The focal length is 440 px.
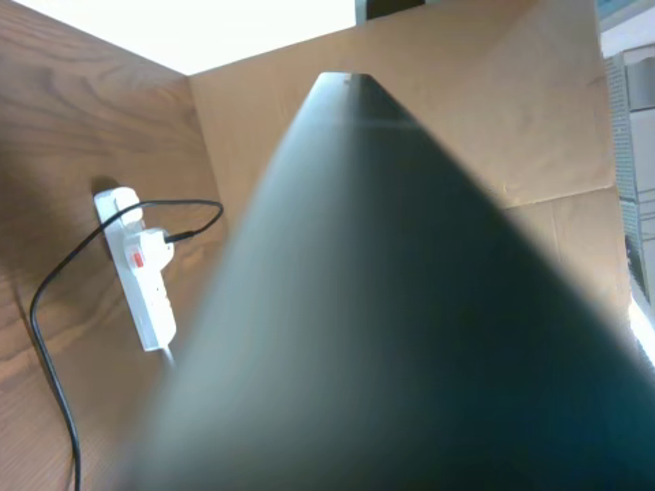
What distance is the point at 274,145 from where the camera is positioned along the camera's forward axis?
0.902 meters

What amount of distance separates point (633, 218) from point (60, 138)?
11.084ft

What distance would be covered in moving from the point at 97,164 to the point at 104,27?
198 mm

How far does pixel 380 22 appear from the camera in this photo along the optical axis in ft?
2.703

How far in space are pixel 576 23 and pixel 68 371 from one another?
3.051 ft

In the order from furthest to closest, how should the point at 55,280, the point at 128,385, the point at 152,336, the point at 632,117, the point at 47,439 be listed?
1. the point at 632,117
2. the point at 152,336
3. the point at 128,385
4. the point at 55,280
5. the point at 47,439

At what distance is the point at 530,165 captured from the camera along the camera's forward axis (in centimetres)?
84.2

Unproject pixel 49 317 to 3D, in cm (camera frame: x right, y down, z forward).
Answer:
(-26.2, 6.8, 40.7)

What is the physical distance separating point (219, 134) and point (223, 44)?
19.4 cm

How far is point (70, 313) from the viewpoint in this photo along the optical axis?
1.424 feet

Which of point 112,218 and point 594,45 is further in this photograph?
point 594,45

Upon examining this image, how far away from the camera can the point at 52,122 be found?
0.464m

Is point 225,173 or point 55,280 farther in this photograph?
point 225,173

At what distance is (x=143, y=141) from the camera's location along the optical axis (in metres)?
0.660

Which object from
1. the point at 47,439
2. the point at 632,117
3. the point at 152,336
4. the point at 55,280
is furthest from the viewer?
the point at 632,117

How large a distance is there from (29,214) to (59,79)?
18.1 cm

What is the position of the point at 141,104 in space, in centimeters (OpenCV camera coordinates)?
(-28.9, -21.9, 67.6)

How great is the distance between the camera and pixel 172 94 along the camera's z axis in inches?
31.68

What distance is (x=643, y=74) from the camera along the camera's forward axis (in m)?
2.786

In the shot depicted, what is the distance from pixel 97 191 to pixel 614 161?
2.824 ft

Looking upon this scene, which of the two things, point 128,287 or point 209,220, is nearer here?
point 128,287

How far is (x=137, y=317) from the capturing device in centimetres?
53.6

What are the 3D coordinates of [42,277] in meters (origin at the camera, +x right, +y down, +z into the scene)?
(-0.269, 0.030, 0.408)
